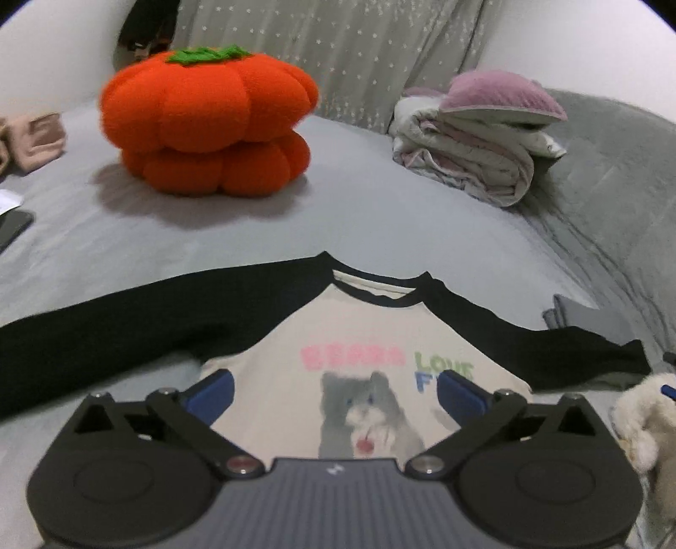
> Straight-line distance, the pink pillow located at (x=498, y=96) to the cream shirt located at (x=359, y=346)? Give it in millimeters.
887 mm
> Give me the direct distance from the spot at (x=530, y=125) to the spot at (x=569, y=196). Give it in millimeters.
275 mm
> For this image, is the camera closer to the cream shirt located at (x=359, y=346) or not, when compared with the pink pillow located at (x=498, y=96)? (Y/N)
Y
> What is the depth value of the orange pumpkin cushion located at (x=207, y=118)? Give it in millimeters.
329 mm
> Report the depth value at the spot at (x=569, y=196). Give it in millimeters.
812 mm
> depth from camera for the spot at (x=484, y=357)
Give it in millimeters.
360 mm
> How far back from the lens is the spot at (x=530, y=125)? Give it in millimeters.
795 mm
